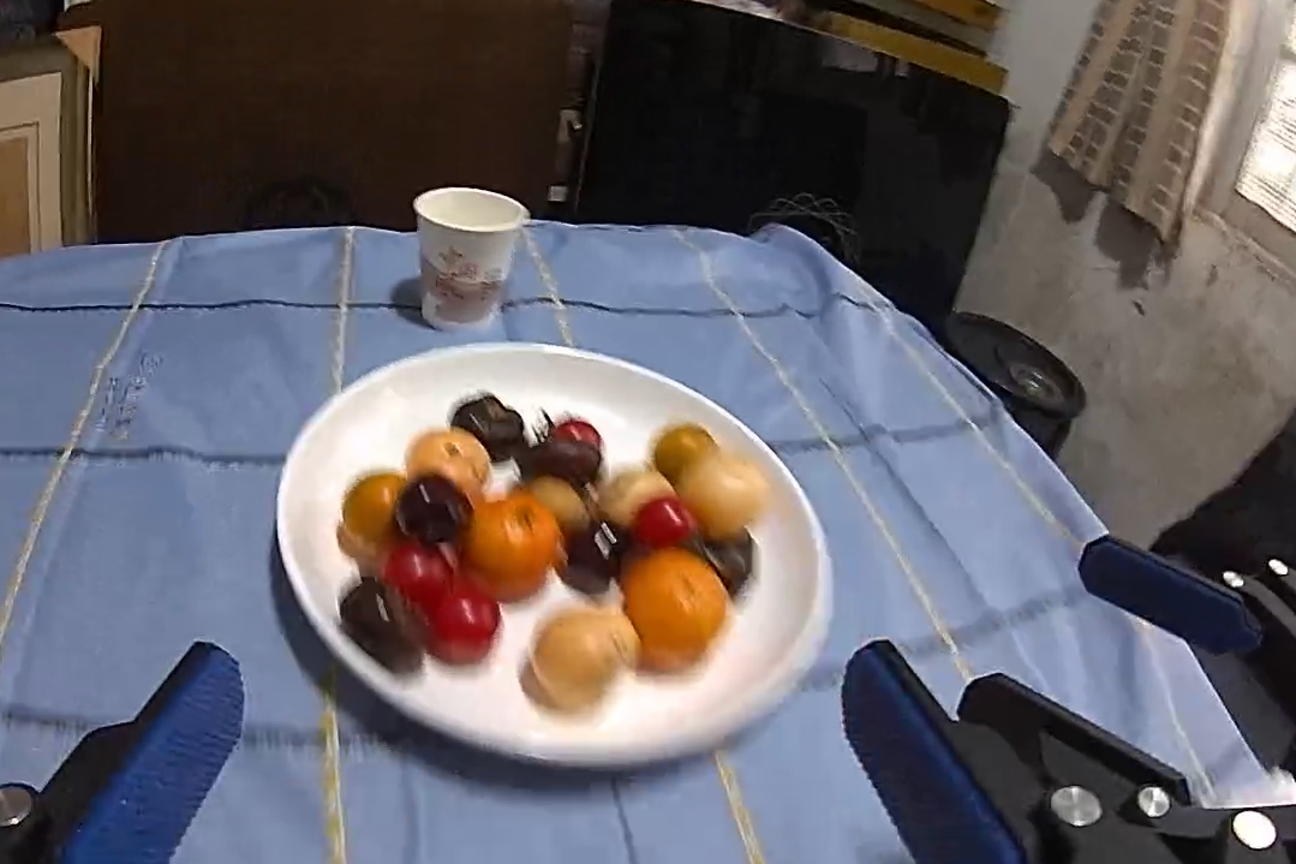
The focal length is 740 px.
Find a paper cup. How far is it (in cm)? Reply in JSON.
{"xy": [465, 256], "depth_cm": 45.7}
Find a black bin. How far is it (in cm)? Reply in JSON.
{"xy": [1027, 374], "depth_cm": 130.0}
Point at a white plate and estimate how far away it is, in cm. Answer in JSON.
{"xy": [340, 459], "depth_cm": 35.0}
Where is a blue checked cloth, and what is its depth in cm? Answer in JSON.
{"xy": [12, 517], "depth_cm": 30.9}
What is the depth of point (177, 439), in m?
0.375
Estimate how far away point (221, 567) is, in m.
0.315
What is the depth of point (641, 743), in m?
0.245
